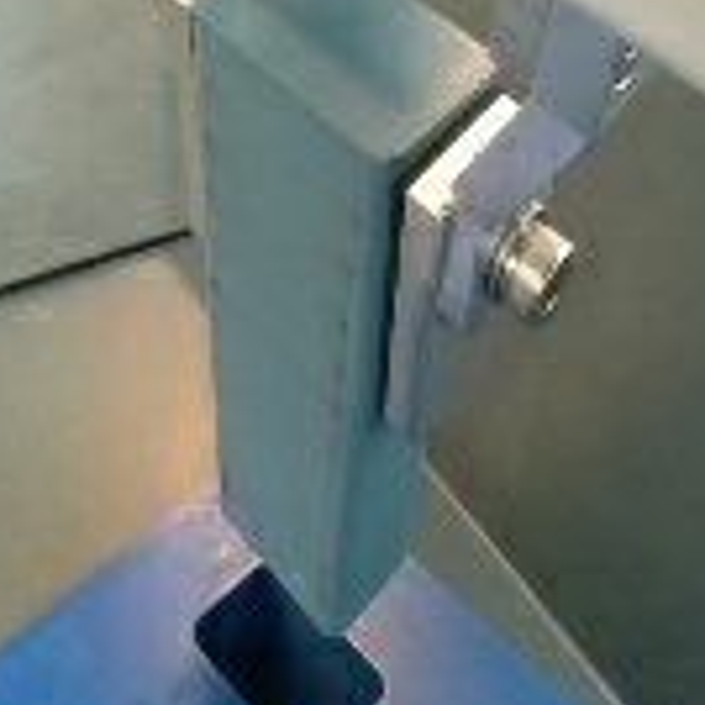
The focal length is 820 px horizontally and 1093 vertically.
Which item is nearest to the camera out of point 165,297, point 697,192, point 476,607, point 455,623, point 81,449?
point 455,623

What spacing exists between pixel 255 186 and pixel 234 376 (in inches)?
1.41

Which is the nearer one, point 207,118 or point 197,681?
point 207,118

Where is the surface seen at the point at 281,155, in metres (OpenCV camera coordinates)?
(-0.010, -0.021, 0.116)

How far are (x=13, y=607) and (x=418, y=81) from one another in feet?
0.68

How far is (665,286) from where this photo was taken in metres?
0.26

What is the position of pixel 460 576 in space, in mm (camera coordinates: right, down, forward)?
(38, 59, 290)

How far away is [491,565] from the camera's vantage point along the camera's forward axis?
0.30 metres

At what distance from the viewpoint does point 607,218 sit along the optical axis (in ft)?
0.89

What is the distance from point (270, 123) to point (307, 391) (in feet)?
0.12

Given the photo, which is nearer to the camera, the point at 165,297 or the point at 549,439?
the point at 549,439

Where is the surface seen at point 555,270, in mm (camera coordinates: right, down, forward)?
(25, -7, 105)

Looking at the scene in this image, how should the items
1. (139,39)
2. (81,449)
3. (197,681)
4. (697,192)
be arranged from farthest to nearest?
(139,39), (81,449), (697,192), (197,681)

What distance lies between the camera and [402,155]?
0.346 feet

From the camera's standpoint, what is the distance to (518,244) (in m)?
0.10

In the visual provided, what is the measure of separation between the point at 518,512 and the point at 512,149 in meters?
0.20

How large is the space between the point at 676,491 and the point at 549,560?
0.157ft

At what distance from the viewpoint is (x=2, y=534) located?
0.27 m

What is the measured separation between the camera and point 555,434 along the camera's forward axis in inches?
11.24

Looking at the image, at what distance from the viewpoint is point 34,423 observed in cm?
31.0

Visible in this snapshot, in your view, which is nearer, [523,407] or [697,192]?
[697,192]

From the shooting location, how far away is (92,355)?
13.36 inches

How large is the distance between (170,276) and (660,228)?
8.52 inches
